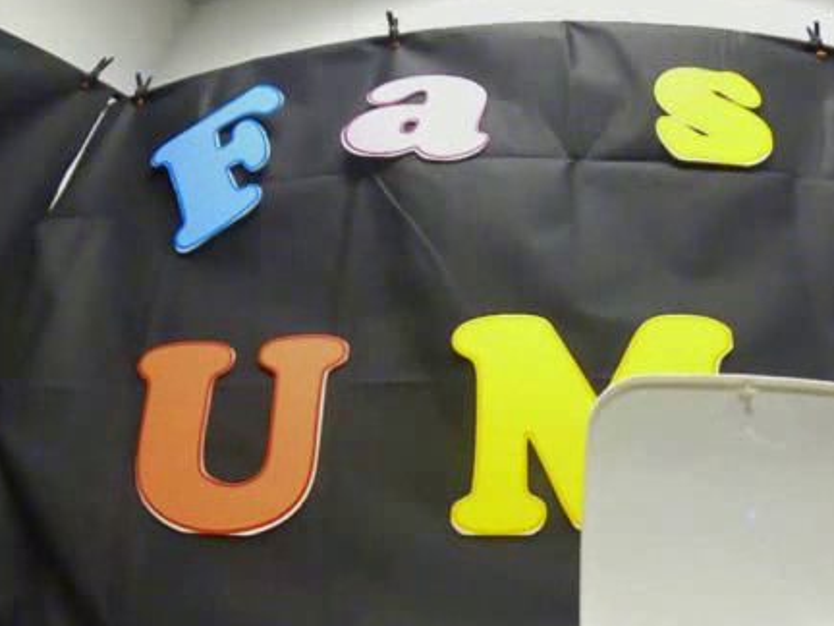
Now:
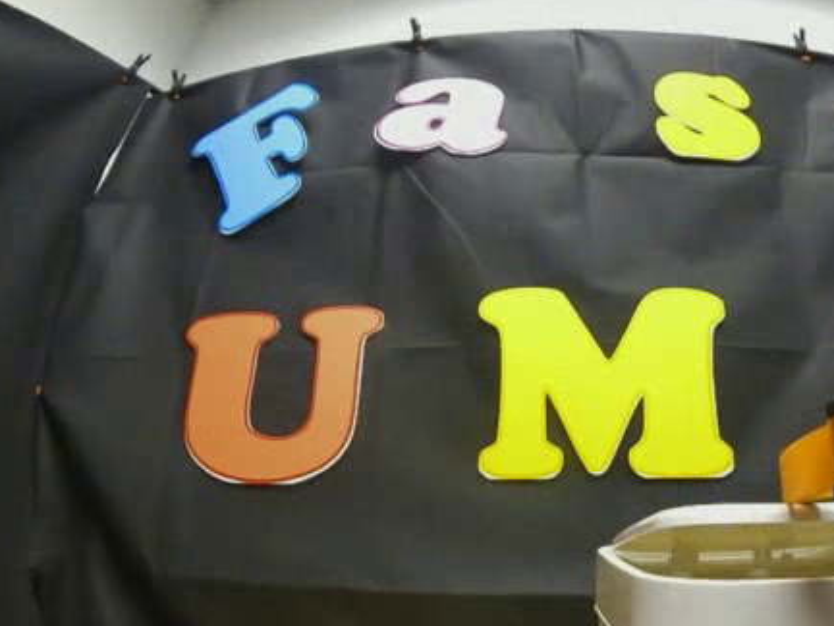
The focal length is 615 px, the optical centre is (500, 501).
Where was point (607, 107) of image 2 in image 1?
[601, 106]
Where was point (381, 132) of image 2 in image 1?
[350, 137]
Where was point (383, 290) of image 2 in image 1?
[349, 317]
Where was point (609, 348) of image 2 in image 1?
[599, 384]
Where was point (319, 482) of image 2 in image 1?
[278, 533]
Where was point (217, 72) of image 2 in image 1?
[183, 74]
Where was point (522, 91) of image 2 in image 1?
[507, 89]
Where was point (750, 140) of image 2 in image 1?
[760, 142]
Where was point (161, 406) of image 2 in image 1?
[112, 446]
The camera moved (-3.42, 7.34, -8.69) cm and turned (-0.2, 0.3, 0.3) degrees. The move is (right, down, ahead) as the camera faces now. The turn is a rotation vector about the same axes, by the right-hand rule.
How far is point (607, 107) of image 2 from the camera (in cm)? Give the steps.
Same point in image 1: (601, 106)
Lens distortion: too large to triangulate
Depth by eye ≈ 84.9 cm
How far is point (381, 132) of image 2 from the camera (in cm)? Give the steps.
Same point in image 1: (350, 137)
Lens distortion: too large to triangulate
Depth by eye ≈ 88.0 cm
